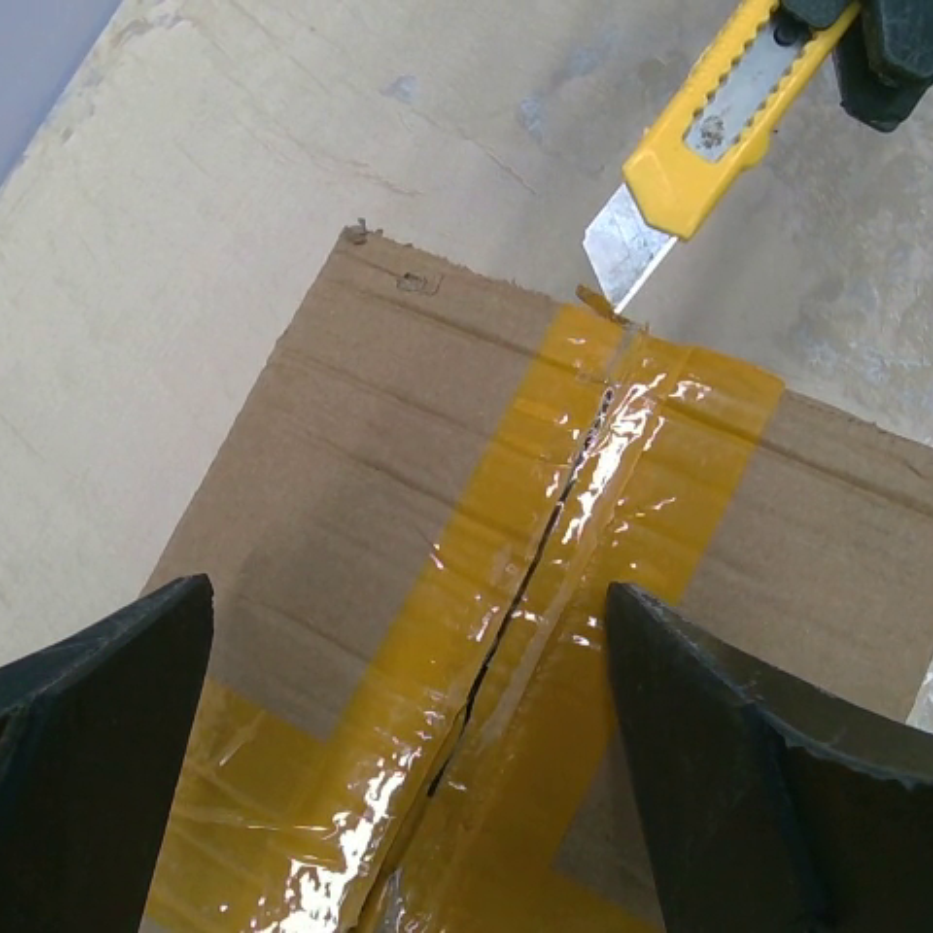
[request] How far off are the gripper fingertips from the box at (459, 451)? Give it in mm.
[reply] around 34 millimeters
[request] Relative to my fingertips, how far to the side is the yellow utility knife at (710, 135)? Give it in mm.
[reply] right by 68 millimeters
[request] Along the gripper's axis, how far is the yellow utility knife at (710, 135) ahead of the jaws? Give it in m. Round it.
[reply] around 0.09 meters
